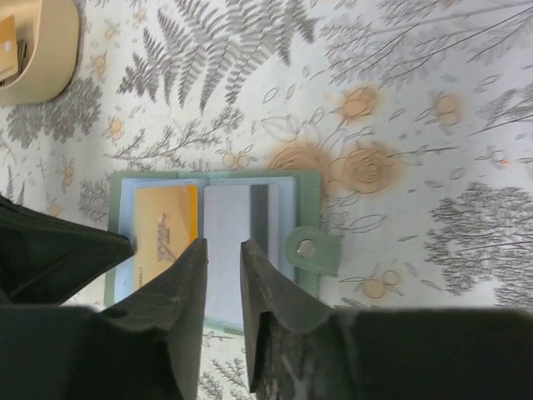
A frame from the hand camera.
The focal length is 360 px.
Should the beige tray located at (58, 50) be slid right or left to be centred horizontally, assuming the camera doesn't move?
right
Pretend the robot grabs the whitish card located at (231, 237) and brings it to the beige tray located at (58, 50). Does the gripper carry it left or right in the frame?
left
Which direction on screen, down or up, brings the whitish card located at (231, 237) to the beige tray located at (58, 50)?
up
